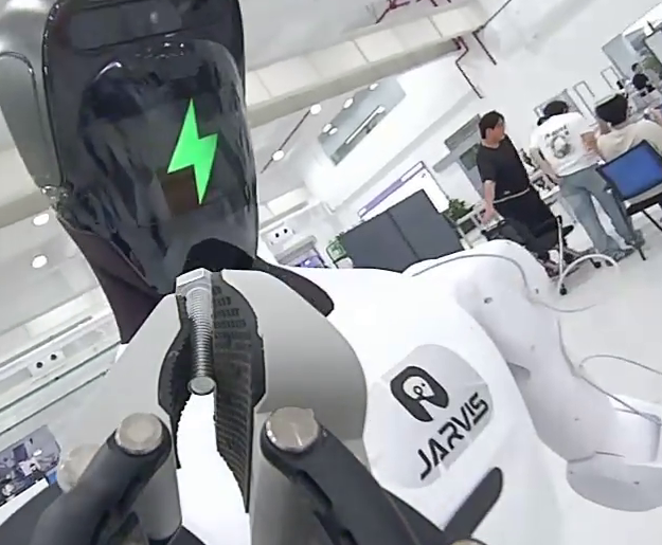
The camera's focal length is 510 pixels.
From the look of it, the surface at (x=286, y=491) is 8.1 cm from the camera.
The camera is separated from the surface at (x=512, y=491) by 32.3 cm.
The z-distance from the camera to the surface at (x=391, y=26) is 729.6 cm.
The picture puts the surface at (x=135, y=143) at a depth of 30.8 cm.
Measured in 3D, the distance from the surface at (x=283, y=364) to the surface at (x=391, y=26) is 798.2 cm.
From the look of it, the surface at (x=283, y=364) is 10.0 cm from the camera.
The 3D distance between the surface at (x=286, y=491) and the surface at (x=512, y=491) comes to 28.7 cm.
The distance between the camera and the surface at (x=414, y=178) comes out to 694.4 cm.
